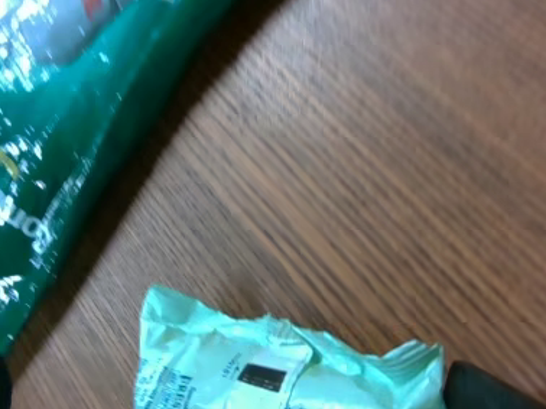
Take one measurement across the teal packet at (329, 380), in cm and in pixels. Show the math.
Physical size ~ 6.7 cm
Endpoints: (137, 380), (441, 380)
Size in pixels = 441 - 137 = 304 px
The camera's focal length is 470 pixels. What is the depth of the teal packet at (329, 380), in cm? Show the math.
Distance = focal length * physical size / size in pixels = 470 * 6.7 / 304 = 10.4 cm
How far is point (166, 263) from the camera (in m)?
0.15
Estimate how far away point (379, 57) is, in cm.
12.8
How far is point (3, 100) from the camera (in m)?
0.16
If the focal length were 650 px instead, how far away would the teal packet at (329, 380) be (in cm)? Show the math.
Distance = focal length * physical size / size in pixels = 650 * 6.7 / 304 = 14.3 cm
